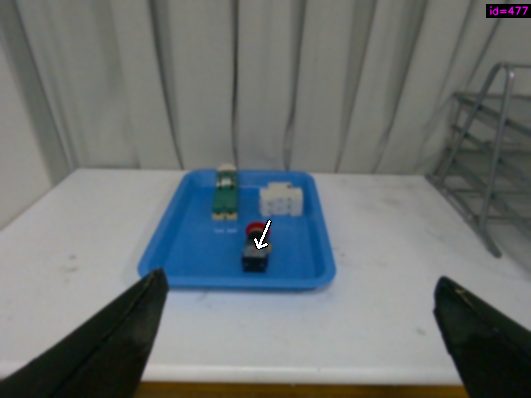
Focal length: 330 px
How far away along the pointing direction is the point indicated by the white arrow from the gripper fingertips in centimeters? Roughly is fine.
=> 30
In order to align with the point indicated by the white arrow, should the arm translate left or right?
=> left
